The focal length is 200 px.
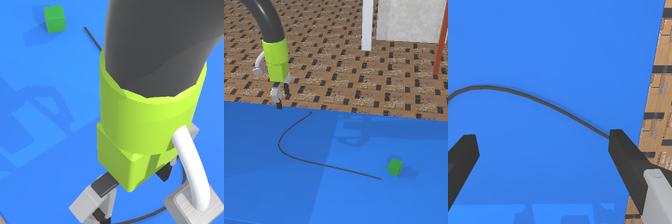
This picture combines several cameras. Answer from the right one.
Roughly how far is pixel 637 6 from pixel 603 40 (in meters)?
0.045

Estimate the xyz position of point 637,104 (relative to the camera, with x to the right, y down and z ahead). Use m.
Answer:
(0.095, -0.009, 0.242)

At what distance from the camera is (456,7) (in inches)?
7.63

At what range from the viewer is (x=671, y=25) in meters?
0.924

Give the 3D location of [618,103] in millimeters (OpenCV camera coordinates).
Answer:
(71, -10, 241)

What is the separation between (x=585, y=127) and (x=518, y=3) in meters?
0.159

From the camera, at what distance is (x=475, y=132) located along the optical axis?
9.70 inches

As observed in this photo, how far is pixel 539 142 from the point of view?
0.841 ft

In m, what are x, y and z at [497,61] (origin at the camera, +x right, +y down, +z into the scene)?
(-0.069, -0.055, 0.215)

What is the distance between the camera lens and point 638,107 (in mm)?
244

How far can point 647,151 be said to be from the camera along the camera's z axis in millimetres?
1180

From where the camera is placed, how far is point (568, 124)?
9.77 inches

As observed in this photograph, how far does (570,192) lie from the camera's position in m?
0.290

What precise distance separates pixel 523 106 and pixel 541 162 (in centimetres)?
8.4

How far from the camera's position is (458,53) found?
21.0 centimetres
